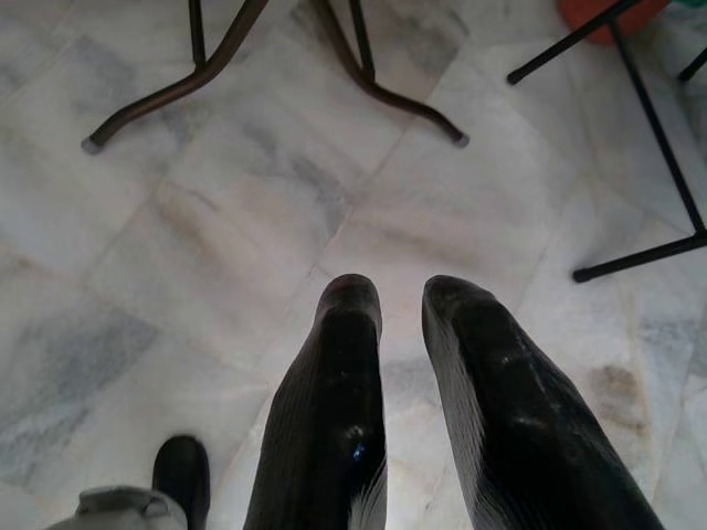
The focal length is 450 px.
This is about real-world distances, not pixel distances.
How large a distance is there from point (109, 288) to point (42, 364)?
0.128 metres

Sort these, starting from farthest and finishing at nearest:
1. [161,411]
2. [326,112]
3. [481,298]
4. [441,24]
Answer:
1. [441,24]
2. [326,112]
3. [161,411]
4. [481,298]

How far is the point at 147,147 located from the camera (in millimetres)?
691

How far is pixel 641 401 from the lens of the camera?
0.727 metres

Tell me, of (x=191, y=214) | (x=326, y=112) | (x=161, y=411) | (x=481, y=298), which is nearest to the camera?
(x=481, y=298)

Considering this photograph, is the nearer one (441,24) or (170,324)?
(170,324)

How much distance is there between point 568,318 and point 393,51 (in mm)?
579

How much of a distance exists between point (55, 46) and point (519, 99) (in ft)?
2.715

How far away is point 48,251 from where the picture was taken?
0.619 m

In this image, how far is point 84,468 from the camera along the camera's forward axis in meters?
0.569

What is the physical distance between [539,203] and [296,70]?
505 mm

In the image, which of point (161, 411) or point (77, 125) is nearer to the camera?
point (161, 411)

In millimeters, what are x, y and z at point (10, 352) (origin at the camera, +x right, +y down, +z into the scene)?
(-460, 125, 593)

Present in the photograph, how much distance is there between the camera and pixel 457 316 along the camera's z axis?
74 millimetres

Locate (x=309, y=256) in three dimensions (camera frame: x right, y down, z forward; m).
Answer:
(-0.069, -0.004, 0.703)

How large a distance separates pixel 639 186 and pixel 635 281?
195 millimetres

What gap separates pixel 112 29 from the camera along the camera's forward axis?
0.771 meters

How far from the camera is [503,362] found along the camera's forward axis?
0.064 meters

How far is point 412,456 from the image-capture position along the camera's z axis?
636mm

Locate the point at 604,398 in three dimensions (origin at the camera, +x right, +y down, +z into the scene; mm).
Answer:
(407, 225, 717)

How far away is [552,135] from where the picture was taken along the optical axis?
853 millimetres

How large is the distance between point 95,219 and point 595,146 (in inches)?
35.09

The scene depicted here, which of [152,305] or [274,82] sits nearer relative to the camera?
[152,305]
